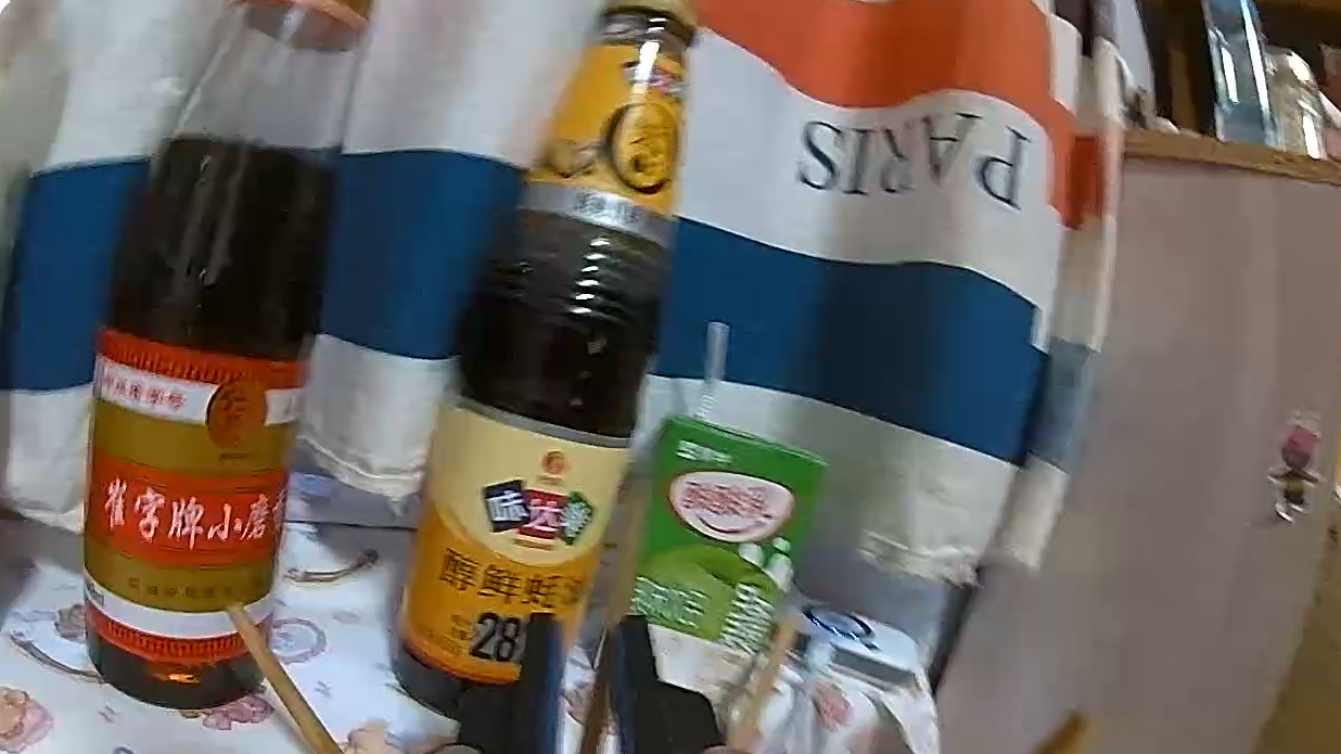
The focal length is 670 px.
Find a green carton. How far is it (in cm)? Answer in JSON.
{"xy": [730, 497], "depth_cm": 24.7}
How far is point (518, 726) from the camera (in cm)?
8.9
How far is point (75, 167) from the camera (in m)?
0.13
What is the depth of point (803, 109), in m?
0.26
